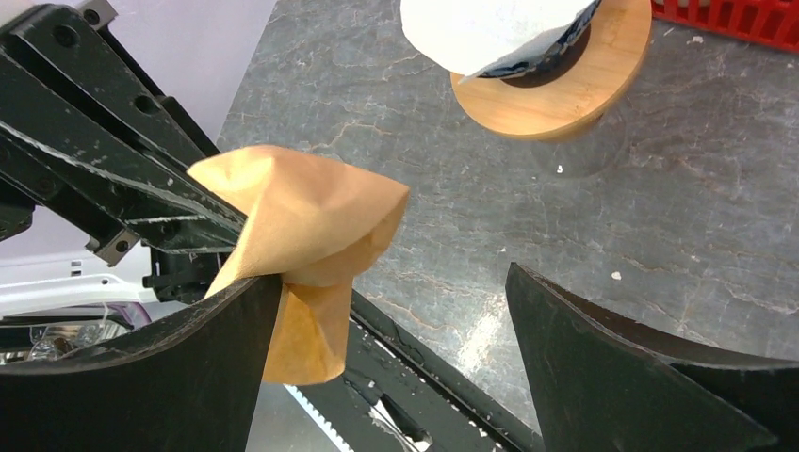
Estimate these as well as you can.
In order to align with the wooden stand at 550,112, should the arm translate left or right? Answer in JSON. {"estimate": "right"}
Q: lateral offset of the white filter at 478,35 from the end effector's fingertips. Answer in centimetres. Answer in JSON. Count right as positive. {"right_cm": 4.0}
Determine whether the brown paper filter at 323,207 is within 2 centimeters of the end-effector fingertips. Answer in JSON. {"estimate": false}
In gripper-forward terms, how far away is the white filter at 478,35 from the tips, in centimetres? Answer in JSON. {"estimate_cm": 10.4}
